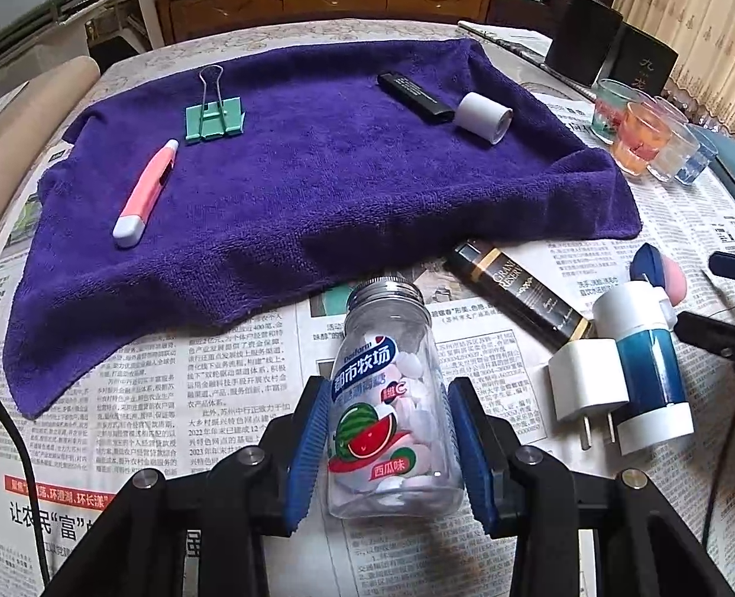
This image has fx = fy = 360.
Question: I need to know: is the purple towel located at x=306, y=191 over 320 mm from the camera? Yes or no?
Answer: No.

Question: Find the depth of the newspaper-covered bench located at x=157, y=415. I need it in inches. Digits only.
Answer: 5.0

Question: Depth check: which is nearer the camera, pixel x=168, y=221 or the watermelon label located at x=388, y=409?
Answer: watermelon label located at x=388, y=409

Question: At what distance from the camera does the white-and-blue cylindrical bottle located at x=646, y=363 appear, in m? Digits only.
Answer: 0.113

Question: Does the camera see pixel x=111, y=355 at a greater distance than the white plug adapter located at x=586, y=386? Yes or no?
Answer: Yes.

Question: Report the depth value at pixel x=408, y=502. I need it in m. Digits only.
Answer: 0.079

